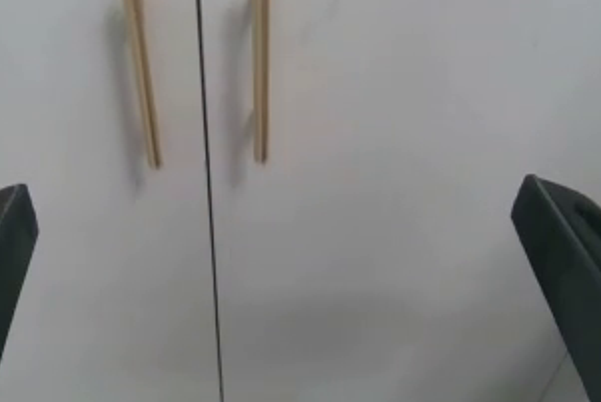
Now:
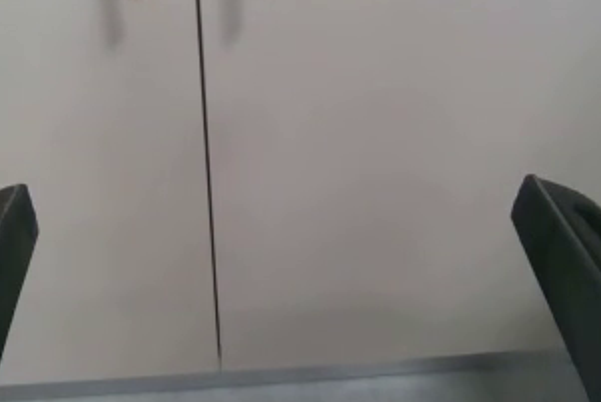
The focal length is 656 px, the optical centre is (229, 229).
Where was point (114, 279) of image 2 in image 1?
[131, 361]
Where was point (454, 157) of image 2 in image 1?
[426, 268]
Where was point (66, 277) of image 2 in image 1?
[89, 360]
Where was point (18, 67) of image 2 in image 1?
[57, 208]
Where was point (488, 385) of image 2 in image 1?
out of view
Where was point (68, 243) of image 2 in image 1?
[92, 334]
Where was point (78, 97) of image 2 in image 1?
[106, 228]
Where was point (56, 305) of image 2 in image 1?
[80, 381]
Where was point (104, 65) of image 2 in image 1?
[129, 206]
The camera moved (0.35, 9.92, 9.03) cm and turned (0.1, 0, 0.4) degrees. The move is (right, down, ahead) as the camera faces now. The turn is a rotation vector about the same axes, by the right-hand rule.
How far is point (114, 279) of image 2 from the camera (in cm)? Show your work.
Same point in image 1: (131, 361)
Lens distortion: small
With the camera's turn undone = (131, 361) rotated by (-0.1, 0, -0.4) degrees = (132, 363)
Parallax in y = 363 − 279 = 84 px
Pixels from centre = 363 − 229 = 134 px
Depth = (focal length × move down − pixels from centre × move ahead) / parallax = (656 × 9.92 − 134 × 9.03) / 84 = (6507.52 − 1210.02) / 84 = 5297.5 / 84 = 63.1 cm
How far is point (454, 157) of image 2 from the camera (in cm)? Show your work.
Same point in image 1: (426, 268)
Lens distortion: small
With the camera's turn undone = (426, 268) rotated by (-0.1, 0, -0.4) degrees = (426, 268)
Parallax in y = 268 − 157 = 111 px
Pixels from centre = 268 − 229 = 39 px
Depth = (focal length × move down − pixels from centre × move ahead) / parallax = (656 × 9.92 − 39 × 9.03) / 111 = (6507.52 − 352.17) / 111 = 6155.35 / 111 = 55.5 cm
